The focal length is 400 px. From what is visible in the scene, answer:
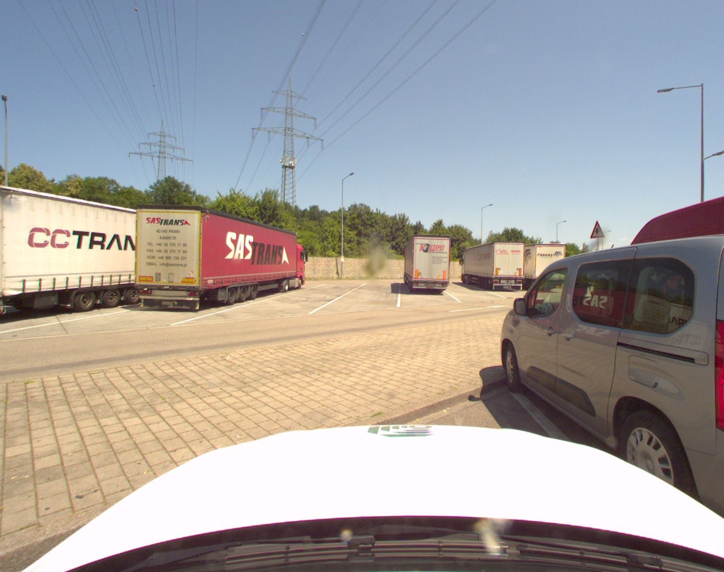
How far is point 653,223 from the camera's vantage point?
20.6ft

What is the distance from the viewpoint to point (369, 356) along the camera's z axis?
6886 millimetres

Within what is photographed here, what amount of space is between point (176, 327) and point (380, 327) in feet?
20.3

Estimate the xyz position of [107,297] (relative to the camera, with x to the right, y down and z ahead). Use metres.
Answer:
(-10.06, 0.41, 16.75)

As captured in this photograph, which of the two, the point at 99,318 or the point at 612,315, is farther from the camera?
the point at 99,318

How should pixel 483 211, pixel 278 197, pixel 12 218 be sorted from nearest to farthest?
pixel 12 218, pixel 278 197, pixel 483 211

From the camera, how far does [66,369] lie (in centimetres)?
685

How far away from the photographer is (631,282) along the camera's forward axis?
2657 mm

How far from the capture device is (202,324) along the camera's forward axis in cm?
1306

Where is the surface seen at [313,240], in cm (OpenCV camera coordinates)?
(-579, -559, 4967)

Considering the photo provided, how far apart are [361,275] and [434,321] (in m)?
39.0

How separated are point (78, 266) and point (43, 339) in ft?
18.8

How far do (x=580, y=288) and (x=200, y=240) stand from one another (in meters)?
14.5

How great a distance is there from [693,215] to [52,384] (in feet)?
29.0

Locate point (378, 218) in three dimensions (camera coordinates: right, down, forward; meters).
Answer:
(2.57, -9.71, 57.78)

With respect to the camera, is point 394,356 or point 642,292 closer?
point 642,292

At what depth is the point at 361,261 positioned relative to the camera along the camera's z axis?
51645mm

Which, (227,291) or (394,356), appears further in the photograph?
(227,291)

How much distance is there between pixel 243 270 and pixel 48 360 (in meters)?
12.0

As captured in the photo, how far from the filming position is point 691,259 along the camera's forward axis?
216 cm

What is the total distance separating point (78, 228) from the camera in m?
15.0

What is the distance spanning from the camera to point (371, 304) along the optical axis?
19.6 metres

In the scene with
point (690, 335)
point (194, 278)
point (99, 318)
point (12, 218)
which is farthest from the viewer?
point (194, 278)
